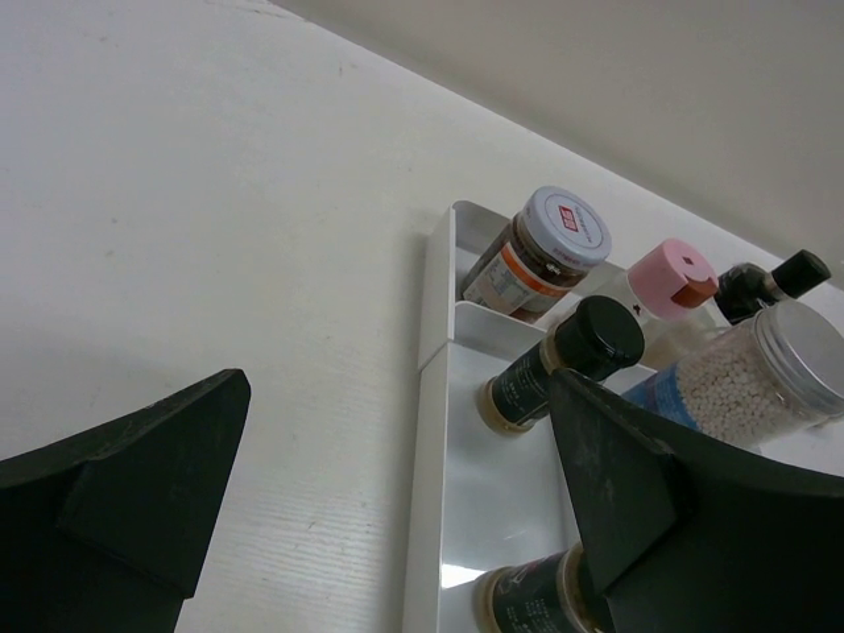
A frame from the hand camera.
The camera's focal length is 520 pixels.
Operator: Am I to the right of the tray @ <491, 507>, meaning I should slide left? Write 1 for yes and 0 for no.
Robot: 0
Operator: how far forward must the claw go to be level with the tray @ <491, 507>
Tell me briefly.
Robot: Around 24 millimeters to go.
